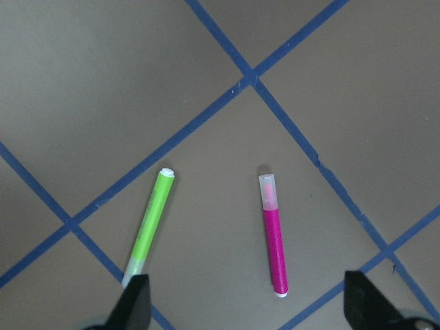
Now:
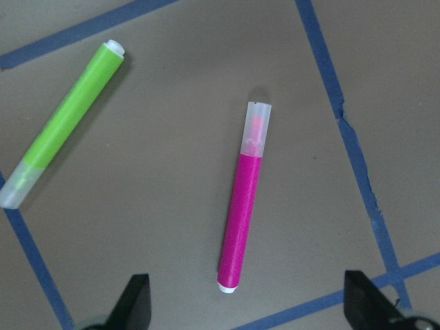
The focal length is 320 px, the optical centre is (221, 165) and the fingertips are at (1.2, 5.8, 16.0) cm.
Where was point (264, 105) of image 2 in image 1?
[269, 176]
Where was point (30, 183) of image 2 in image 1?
[140, 268]
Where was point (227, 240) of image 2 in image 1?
[272, 264]
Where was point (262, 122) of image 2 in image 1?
[271, 186]
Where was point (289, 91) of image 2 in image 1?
[281, 160]
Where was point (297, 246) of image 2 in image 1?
[317, 253]
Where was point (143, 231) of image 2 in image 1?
[217, 274]
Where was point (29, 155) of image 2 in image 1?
[135, 252]
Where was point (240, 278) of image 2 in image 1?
[288, 285]
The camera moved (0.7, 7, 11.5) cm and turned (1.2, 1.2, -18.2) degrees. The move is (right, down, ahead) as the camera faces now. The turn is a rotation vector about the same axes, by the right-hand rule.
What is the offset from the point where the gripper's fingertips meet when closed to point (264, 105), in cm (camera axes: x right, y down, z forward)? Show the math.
Match in image 1: (269, 176)
Lens distortion: small
With the camera's turn undone = (269, 176) rotated by (-1.2, -1.2, 18.2) degrees = (255, 196)
Shift in y = 196 - 105 = 91 px
Pixels from centre = 196 - 165 = 31 px
Depth = (focal length × move down - pixels from centre × move ahead) / shift = (320 × 7 - 31 × 11.5) / 91 = (2240 - 356.5) / 91 = 1883.5 / 91 = 20.7 cm
Right of the camera = (x - centre x) × depth / focal length = (264 - 221) × 20.7 / 320 = 2.8 cm
Down from the camera = (y - centre y) × depth / focal length = (105 - 165) × 20.7 / 320 = -3.9 cm
From the fingertips = (right, down, depth) - fingertips = (2.8, -3.9, 20.7) - (1.2, 5.8, 16.0) = (1.6, -9.7, 4.7) cm
Is that point where the fingertips would close? no
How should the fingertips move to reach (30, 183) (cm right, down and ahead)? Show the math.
Match in image 1: (140, 268)
Lens distortion: small
With the camera's turn undone = (140, 268) rotated by (-1.2, -1.2, 18.2) degrees = (103, 244)
Shift in x = 103 - 30 = 73 px
Pixels from centre = 103 - 221 = -118 px
Depth = (focal length × move right - pixels from centre × move ahead) / shift = (320 × 0.7 - (-118) × 11.5) / 73 = (224 - (-1357)) / 73 = 1581 / 73 = 21.7 cm
Right of the camera = (x - centre x) × depth / focal length = (30 - 221) × 21.7 / 320 = -13.0 cm
Down from the camera = (y - centre y) × depth / focal length = (183 - 165) × 21.7 / 320 = 1.2 cm
From the fingertips = (right, down, depth) - fingertips = (-13.0, 1.2, 21.7) - (1.2, 5.8, 16.0) = (-14.2, -4.6, 5.7) cm
Is that point where the fingertips would close? no
